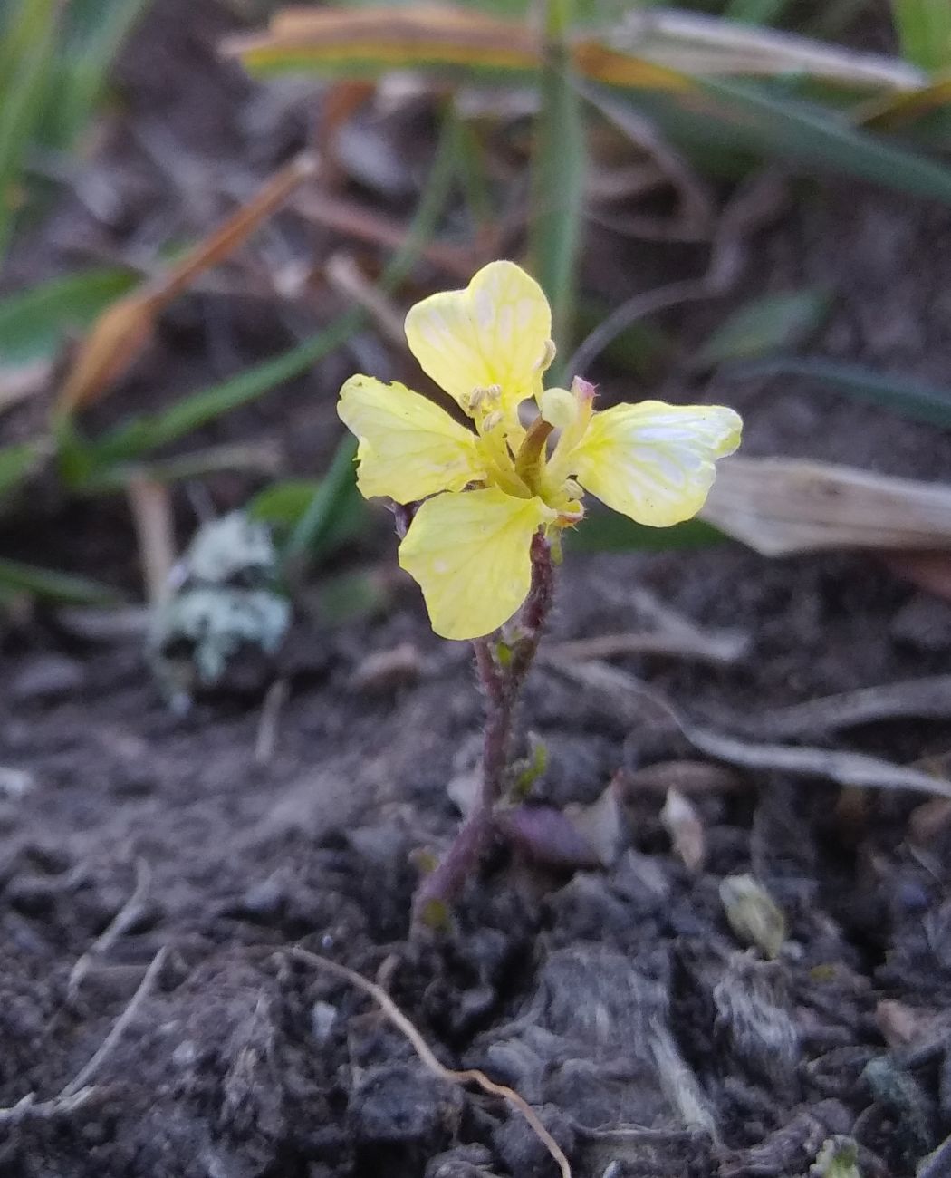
Which object has the greater depth, the dried brown leaf near (160, 291) or the hairy stem near (494, 741)?
the dried brown leaf
Find which of the blurred grass blade near (258, 377) and the flower plant near (509, 493) lies farther from the camera.
the blurred grass blade
I'm wondering how far the flower plant near (509, 493) is from the dried brown leaf near (160, 291). Measure in mm. A rough figure will do. Say it as you would aloud.
sixty-three millimetres
What's the z-distance of the thin brown root near (117, 1028) from the camera? Measure in mm. A rough figure will do. Say it as you would aloud.
one hundred six millimetres
Where along the depth axis is the spot at pixel (734, 847), counting from the camera? Measure in mm. A rough figure will do. Say it as you would aloud.
one hundred fifteen millimetres
the camera and the spot at pixel (776, 813) less than 51 millimetres apart? Yes or no?
no
From this vantage point, how far off is the spot at pixel (946, 815)? Measure in mm. A rough figure will do. Say it as you would aloud.
one hundred fifteen millimetres
